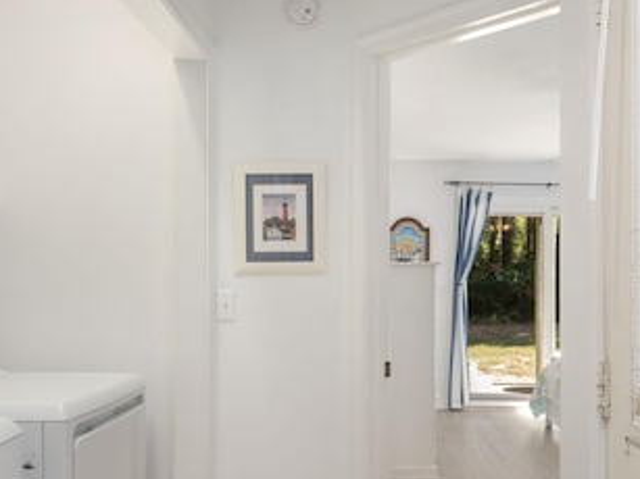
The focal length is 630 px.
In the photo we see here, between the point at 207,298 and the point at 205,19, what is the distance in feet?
3.49

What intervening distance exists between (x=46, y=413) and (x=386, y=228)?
1.37 metres

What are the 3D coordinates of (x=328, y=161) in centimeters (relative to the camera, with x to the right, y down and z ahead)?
(4, -31, 254)

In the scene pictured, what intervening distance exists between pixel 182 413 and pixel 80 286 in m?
0.63

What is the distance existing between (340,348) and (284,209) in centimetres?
60

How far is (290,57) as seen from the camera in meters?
2.57

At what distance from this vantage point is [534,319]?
23.1 ft

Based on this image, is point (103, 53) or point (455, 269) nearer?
point (103, 53)

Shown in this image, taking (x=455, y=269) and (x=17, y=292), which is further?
(x=455, y=269)

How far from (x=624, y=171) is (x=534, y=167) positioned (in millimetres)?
5985

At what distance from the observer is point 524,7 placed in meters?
1.95

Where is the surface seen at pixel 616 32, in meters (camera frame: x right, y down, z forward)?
(0.59, -0.41, 1.22)

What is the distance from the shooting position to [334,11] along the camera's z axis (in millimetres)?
2572

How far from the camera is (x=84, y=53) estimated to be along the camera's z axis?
258cm

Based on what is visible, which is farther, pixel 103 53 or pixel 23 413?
pixel 103 53

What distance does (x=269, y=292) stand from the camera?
100 inches

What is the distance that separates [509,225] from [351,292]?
513 cm

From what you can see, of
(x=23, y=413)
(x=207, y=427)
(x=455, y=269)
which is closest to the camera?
(x=23, y=413)

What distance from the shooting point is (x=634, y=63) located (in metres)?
1.14

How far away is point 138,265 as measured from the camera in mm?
2534

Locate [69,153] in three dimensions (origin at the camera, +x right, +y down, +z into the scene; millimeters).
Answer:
(-958, -328, 2567)

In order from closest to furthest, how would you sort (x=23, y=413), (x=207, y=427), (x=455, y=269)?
(x=23, y=413) < (x=207, y=427) < (x=455, y=269)

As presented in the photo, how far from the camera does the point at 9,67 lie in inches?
102
